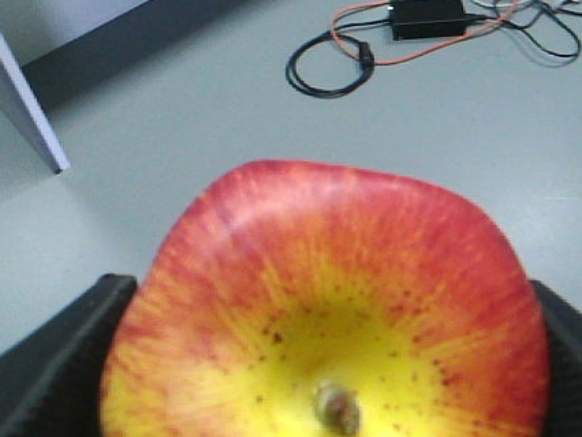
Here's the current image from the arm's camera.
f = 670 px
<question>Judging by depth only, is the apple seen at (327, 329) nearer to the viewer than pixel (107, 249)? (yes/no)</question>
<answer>Yes.</answer>
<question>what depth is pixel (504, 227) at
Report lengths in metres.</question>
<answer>It's about 1.304 m away.</answer>
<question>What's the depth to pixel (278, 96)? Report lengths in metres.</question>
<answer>It's roughly 1.484 m from the lens.</answer>
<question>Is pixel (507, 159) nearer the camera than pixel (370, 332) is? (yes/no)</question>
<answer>No.</answer>
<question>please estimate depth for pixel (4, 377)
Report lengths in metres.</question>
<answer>About 0.089 m.</answer>
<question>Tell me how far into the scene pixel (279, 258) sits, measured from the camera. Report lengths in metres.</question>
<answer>It's about 0.095 m away.</answer>
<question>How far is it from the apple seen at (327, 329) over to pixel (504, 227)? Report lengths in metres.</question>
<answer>Just about 1.277 m.</answer>
